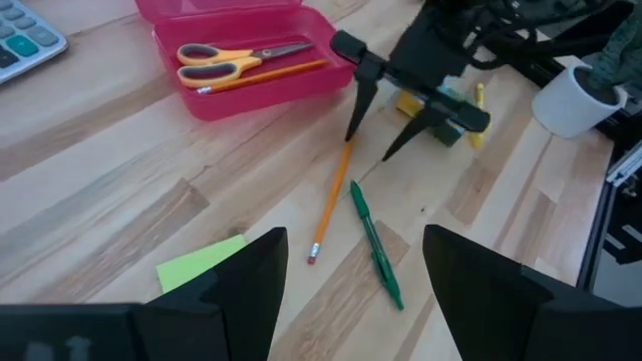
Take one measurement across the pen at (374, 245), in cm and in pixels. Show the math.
True size ≈ 14.0 cm
Edges: (350, 183), (399, 309)
Size in pixels = √((399 - 350)² + (309 - 183)²) = 135 px
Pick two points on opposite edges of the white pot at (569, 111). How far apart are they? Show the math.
True size ≈ 9.5 cm
Edges: (557, 76), (596, 124)
Size in pixels = √((596 - 557)² + (124 - 76)²) = 62 px
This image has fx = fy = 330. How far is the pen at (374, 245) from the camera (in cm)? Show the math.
Distance from the camera = focal length × true size / size in pixels = 330 × 14.0 / 135 = 34.2 cm
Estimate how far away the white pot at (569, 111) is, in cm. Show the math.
Distance from the camera = focal length × true size / size in pixels = 330 × 9.5 / 62 = 50.6 cm
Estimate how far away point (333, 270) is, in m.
0.321
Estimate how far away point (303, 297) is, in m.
0.301
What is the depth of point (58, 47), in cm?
34.6
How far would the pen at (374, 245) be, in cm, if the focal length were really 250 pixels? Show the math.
Distance from the camera = focal length × true size / size in pixels = 250 × 14.0 / 135 = 25.9 cm
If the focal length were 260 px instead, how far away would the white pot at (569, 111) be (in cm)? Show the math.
Distance from the camera = focal length × true size / size in pixels = 260 × 9.5 / 62 = 39.8 cm
